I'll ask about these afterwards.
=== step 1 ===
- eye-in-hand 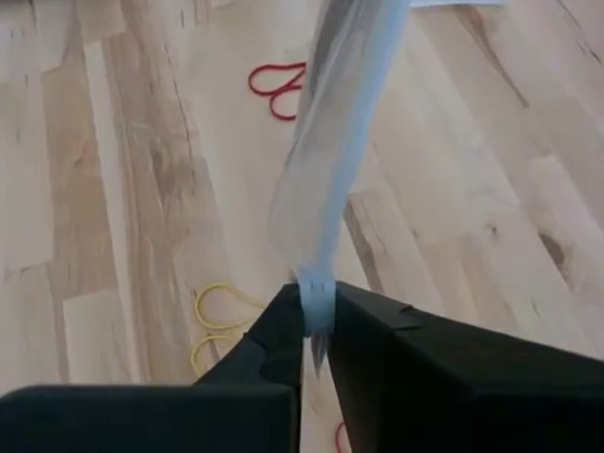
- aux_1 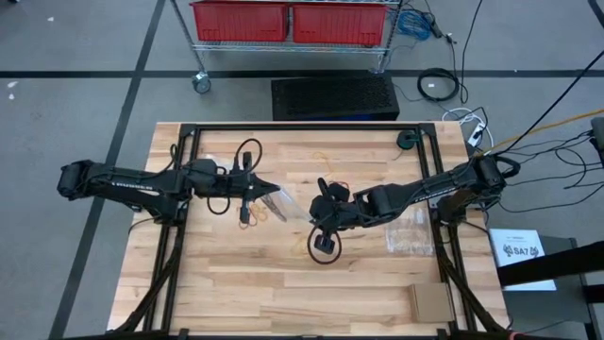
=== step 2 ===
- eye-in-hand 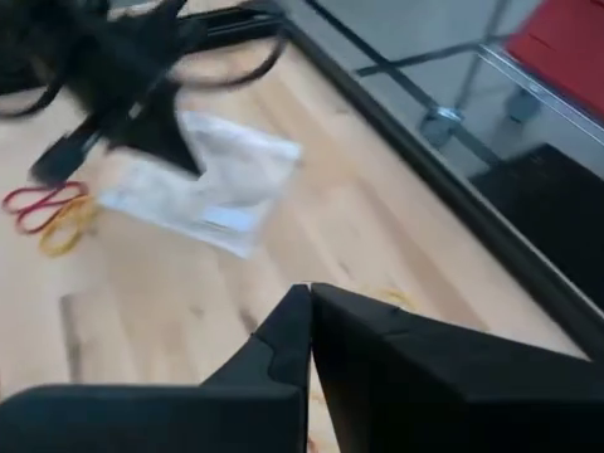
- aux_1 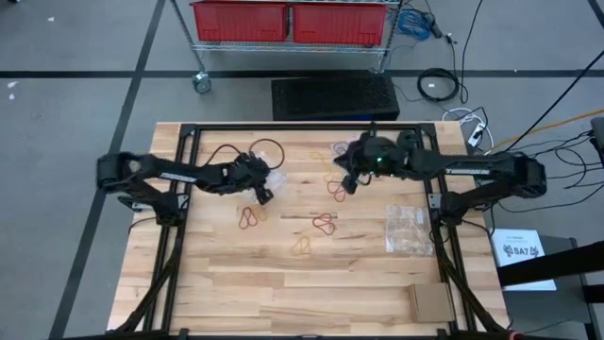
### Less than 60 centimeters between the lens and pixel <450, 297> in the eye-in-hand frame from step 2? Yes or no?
Yes

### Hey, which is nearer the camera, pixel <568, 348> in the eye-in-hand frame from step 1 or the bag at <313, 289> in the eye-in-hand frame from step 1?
The bag at <313, 289> in the eye-in-hand frame from step 1

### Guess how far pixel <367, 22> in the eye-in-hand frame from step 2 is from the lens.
222.5 centimeters

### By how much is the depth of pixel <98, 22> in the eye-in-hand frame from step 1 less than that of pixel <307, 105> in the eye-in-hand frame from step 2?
11.6 centimeters

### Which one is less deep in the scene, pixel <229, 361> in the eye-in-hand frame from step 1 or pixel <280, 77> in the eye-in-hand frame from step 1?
Pixel <229, 361> in the eye-in-hand frame from step 1

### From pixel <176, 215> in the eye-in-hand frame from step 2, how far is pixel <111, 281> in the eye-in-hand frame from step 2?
8.5 centimeters

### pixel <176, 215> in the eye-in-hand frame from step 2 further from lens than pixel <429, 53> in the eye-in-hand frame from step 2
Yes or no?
No

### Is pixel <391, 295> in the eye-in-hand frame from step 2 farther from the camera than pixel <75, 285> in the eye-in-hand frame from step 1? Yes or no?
Yes

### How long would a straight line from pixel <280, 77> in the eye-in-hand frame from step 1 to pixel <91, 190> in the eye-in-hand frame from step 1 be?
18.9 centimeters

